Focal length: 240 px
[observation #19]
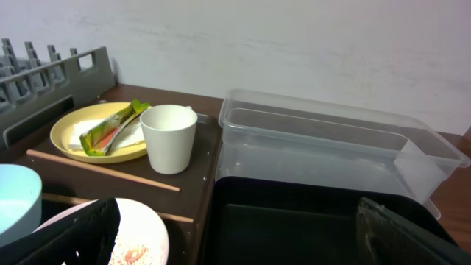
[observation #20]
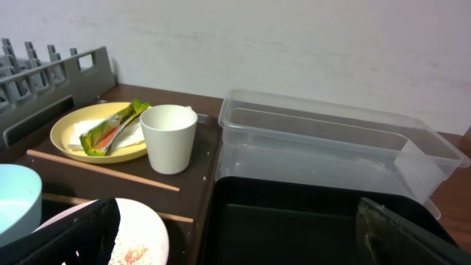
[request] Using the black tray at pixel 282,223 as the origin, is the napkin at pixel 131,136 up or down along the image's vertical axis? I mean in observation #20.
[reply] Up
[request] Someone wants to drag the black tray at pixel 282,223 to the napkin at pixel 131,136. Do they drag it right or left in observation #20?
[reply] Left
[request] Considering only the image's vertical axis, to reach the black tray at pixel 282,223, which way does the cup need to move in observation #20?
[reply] Down
